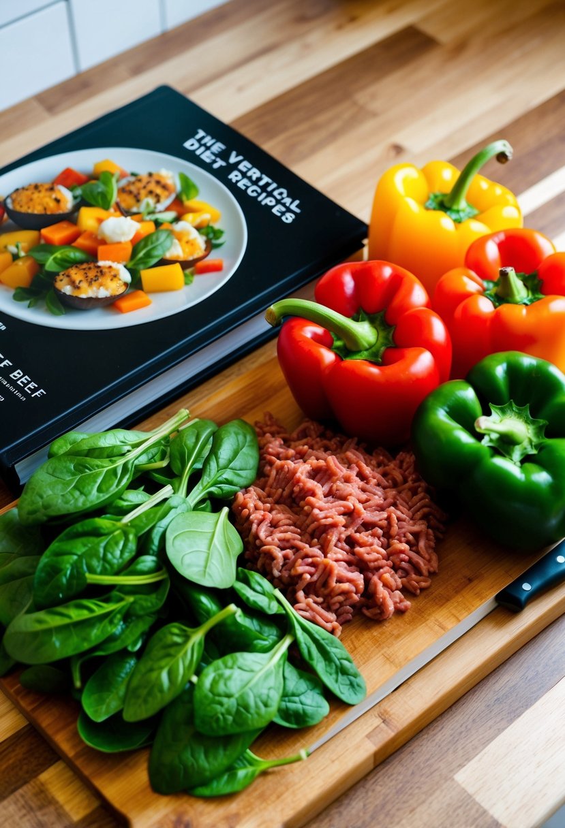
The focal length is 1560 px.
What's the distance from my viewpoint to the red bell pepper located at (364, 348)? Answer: About 0.78 m.
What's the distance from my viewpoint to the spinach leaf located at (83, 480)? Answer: About 0.72 m.
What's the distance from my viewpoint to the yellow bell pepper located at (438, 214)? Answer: About 0.84 m.
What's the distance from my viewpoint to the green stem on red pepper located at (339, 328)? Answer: About 0.77 m.
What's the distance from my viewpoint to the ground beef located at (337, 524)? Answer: About 0.72 m.
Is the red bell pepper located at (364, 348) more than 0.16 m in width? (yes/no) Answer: No.
